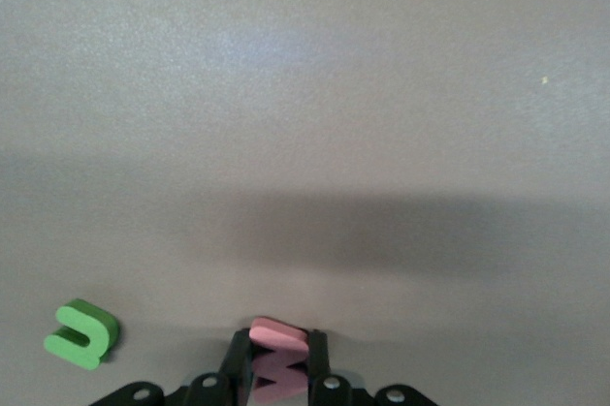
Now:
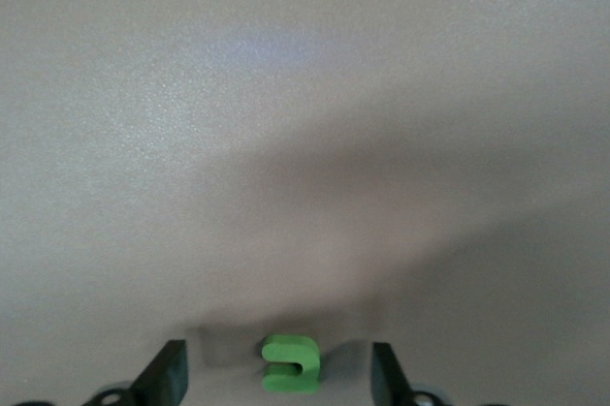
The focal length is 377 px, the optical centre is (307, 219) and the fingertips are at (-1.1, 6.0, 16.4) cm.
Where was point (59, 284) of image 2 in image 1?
out of view
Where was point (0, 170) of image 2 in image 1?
out of view
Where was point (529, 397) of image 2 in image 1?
out of view
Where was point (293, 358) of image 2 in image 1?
[84, 329]
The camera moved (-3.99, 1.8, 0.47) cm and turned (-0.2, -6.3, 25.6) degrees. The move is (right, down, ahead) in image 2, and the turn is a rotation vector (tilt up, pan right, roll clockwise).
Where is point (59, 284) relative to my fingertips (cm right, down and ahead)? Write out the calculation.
In image 1: out of view, so can't triangulate
Depth by eye ≈ 15.8 cm
Right of the camera = (x - centre x) · depth / focal length = (59 - 307) · 15.8 / 377 = -10.4 cm
Down from the camera = (y - centre y) · depth / focal length = (284 - 219) · 15.8 / 377 = 2.7 cm
From the fingertips = (right, down, depth) - fingertips = (-10.4, 2.7, 15.8) - (-1.1, 6.0, 16.4) = (-9.3, -3.3, -0.6) cm
Between the fingers? no
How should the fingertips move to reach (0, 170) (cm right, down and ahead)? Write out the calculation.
In image 1: out of view, so can't triangulate
Depth by eye ≈ 14.9 cm
Right of the camera ≈ -12.3 cm
Down from the camera ≈ -2.0 cm
From the fingertips = (right, down, depth) - fingertips = (-12.3, -2.0, 14.9) - (-1.1, 6.0, 16.4) = (-11.2, -8.0, -1.5) cm
Between the fingers? no
